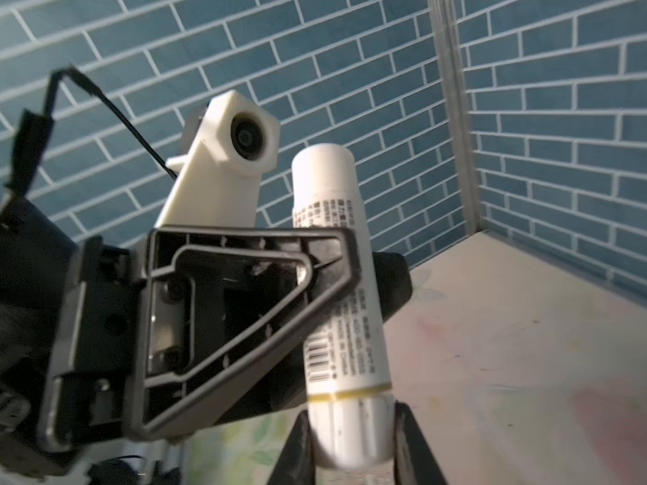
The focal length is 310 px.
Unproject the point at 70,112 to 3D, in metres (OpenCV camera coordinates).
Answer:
(-0.380, -0.184, 0.512)

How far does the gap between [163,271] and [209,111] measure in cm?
8.5

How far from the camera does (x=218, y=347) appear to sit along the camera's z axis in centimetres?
11.1

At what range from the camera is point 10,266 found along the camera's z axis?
157mm

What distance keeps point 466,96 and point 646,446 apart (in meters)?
0.608

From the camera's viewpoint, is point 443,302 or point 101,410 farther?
point 443,302

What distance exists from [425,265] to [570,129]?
1.174 feet

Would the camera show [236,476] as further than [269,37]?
No

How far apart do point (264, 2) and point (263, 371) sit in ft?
1.968

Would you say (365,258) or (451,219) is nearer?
(365,258)

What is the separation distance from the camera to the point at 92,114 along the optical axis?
0.520 meters

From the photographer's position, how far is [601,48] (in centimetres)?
38.1

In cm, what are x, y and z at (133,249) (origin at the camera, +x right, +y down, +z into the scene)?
(-7.4, 0.3, 13.0)

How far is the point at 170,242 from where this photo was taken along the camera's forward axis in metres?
0.122

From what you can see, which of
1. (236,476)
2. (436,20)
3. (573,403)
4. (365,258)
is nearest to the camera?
(365,258)

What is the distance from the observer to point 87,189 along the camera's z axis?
1.806 feet

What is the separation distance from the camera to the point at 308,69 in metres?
0.579

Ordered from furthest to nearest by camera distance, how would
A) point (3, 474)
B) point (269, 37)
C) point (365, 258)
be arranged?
point (269, 37)
point (3, 474)
point (365, 258)

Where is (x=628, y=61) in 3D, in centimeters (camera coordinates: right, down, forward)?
(38.2, -21.3, 35.9)

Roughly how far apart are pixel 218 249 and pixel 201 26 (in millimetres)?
545

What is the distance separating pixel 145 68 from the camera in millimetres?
518

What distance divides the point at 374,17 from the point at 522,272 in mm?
531

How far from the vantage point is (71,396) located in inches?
4.07
